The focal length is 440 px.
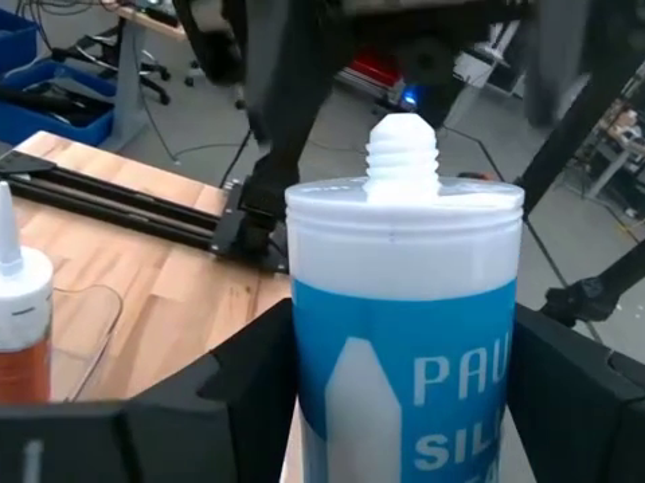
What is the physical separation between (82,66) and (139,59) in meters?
0.738

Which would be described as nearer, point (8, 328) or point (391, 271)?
point (391, 271)

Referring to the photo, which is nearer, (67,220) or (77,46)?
(67,220)

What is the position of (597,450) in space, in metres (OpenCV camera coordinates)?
(0.042, 0.032, 0.062)

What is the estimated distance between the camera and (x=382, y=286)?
0.080 meters

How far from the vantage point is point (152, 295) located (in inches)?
24.16

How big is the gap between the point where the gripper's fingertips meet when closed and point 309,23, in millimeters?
110

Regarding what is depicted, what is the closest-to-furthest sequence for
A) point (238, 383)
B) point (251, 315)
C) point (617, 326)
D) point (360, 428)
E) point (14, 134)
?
point (238, 383)
point (360, 428)
point (251, 315)
point (14, 134)
point (617, 326)

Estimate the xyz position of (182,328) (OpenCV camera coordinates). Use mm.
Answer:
(-184, 115, 590)

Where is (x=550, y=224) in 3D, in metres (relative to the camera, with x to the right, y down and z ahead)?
(2.075, -0.154, 3.787)

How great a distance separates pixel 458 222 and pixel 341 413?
0.148 ft

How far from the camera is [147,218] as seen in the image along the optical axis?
715mm

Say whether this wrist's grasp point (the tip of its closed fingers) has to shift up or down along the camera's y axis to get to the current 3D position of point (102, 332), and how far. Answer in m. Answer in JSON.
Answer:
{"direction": "down", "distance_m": 0.090}

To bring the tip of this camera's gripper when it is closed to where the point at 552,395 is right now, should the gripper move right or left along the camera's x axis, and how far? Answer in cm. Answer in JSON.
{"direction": "right", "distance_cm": 2.2}

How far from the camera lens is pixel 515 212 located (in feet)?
0.263

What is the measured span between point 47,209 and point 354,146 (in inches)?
126.48

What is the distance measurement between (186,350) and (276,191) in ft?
0.817

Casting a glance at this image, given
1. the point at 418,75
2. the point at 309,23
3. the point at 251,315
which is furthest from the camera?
the point at 251,315

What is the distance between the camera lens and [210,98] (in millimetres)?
3340

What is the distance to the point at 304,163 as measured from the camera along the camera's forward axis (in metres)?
3.163

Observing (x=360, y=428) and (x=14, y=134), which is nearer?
(x=360, y=428)

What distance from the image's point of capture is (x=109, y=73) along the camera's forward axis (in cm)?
274.8

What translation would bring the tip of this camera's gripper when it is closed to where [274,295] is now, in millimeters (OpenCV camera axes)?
(-93, 66, 587)

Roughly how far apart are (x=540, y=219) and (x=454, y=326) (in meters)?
4.237

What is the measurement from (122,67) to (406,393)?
2.512m

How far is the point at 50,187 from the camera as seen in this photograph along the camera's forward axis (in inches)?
27.25

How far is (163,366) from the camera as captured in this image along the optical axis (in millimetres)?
536
